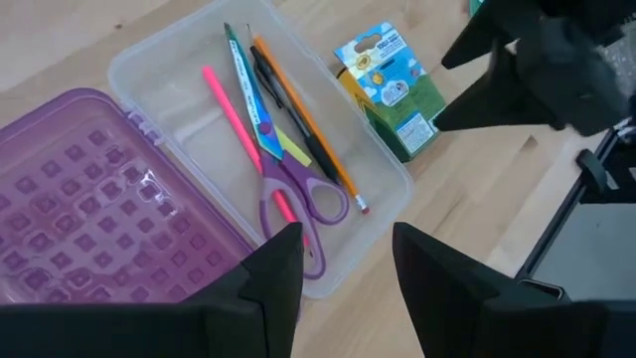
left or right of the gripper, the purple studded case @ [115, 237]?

left

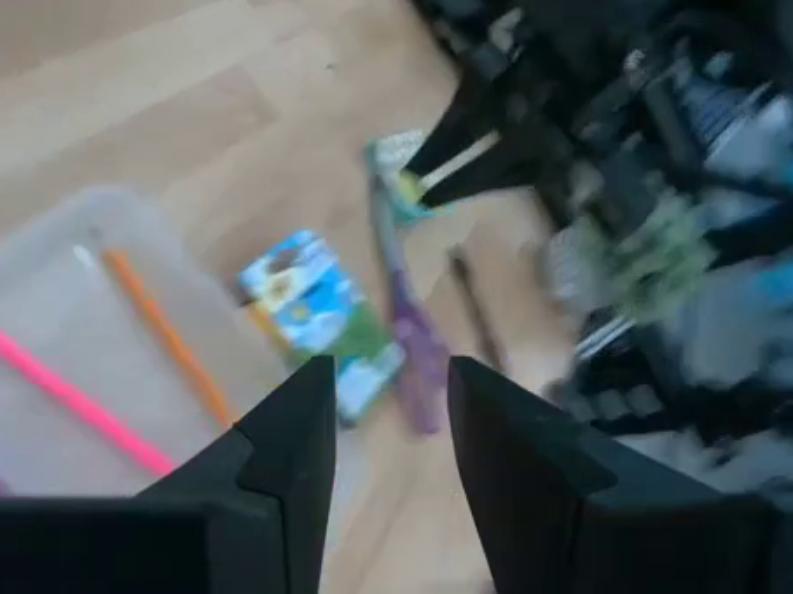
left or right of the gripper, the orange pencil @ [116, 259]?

left

